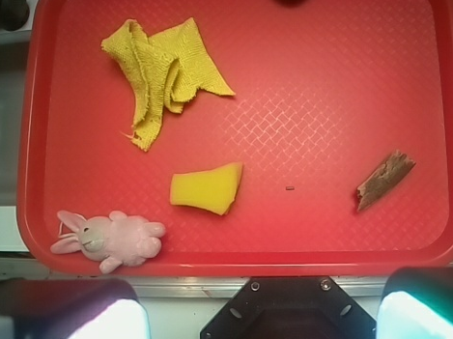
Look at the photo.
<question>What's the wood chip located at (384, 179)'s width? Use mm. A rough figure will do.</question>
<answer>23 mm.</answer>
<question>How far away from the viewer does the red tray located at (346, 60) sit? Use mm. A rough figure will do.</question>
<answer>292 mm.</answer>
<question>How far is the yellow sponge wedge located at (208, 188) from where the picture was taken? Use mm. A rough figure will do.</question>
<answer>272 mm.</answer>
<question>How long is the wood chip located at (384, 179), measured along its longest visible side? Use mm. A rough figure will do.</question>
<answer>61 mm.</answer>
<question>Could you estimate how far the wood chip located at (384, 179) is from the camera? Use mm. A rough figure will do.</question>
<answer>273 mm.</answer>
<question>Depth reading at the crumpled yellow cloth located at (163, 74)? Use mm. A rough figure will do.</question>
<answer>272 mm.</answer>
